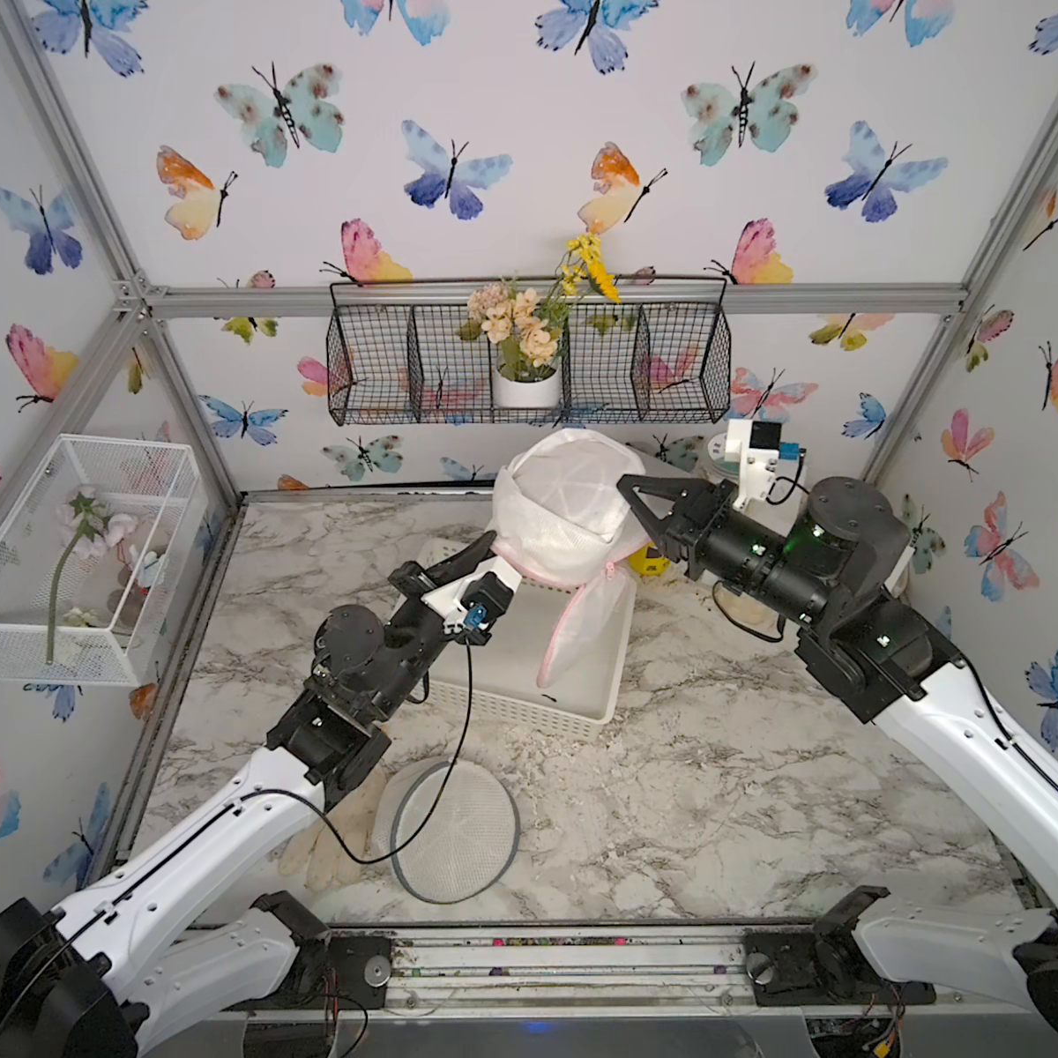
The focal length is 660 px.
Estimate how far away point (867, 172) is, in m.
0.852
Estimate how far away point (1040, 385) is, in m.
0.840
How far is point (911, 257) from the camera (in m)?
0.943
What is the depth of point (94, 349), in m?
0.864
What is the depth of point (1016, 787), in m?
0.430
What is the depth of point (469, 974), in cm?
76.3
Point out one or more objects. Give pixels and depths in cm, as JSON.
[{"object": "white pot with flowers", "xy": [519, 327], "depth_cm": 82.5}, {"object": "pink artificial rose", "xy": [88, 529], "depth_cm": 75.7}]
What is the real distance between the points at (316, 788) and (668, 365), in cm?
80.2
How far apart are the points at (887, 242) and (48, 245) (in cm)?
107.9
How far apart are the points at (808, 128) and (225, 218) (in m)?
0.756
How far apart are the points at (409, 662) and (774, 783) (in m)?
0.577
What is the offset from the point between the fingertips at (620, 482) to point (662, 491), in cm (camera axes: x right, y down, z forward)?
3.6, 1.0, -1.5
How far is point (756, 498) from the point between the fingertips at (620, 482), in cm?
12.0
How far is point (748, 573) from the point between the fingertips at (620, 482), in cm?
14.4
